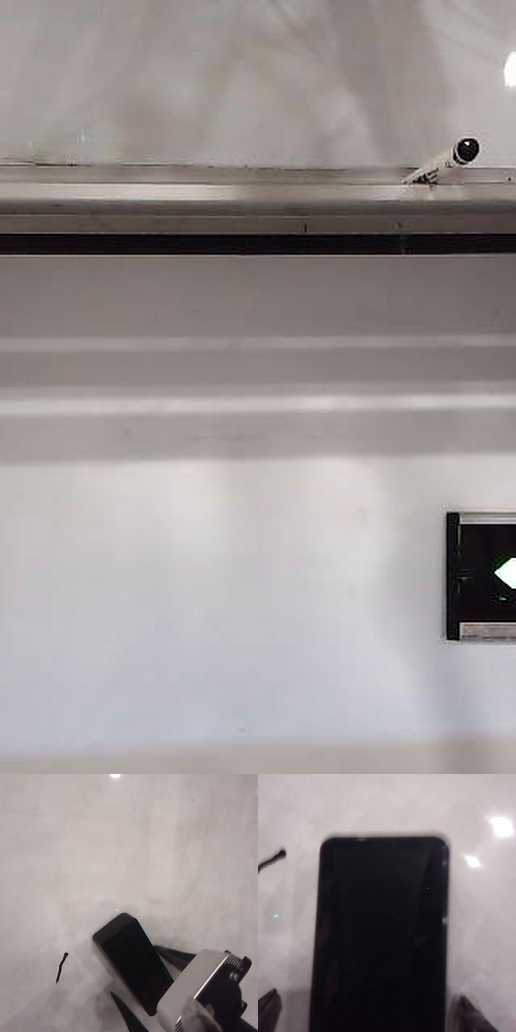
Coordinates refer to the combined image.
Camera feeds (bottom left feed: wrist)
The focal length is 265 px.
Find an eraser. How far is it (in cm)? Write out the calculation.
Position in the image: (133, 962)
Opposite edges: (119, 977), (155, 951)
Apparent size = √((155 - 119)² + (977 - 951)²) = 44 px
Actual size ≈ 5.0 cm
Distance = focal length · actual size / apparent size = 265 · 5.0 / 44 = 30.1 cm
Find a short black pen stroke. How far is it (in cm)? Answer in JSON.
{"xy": [60, 966], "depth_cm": 29.3}
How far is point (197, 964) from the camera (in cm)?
20.2
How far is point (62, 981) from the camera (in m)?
0.299
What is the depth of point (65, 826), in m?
0.260
